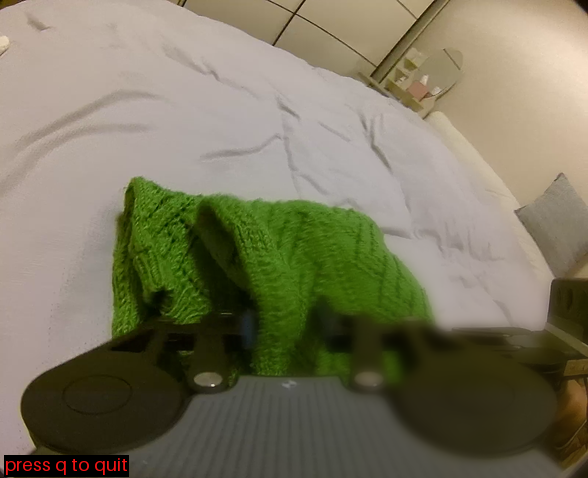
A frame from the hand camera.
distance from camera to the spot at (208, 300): 13.7 cm
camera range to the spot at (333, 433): 4.3 cm
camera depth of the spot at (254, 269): 12.8 cm
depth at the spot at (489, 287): 59.5 cm
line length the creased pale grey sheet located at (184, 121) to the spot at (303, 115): 31.0 cm
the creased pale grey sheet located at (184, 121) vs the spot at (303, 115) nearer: the creased pale grey sheet located at (184, 121)
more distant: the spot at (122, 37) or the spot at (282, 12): the spot at (282, 12)
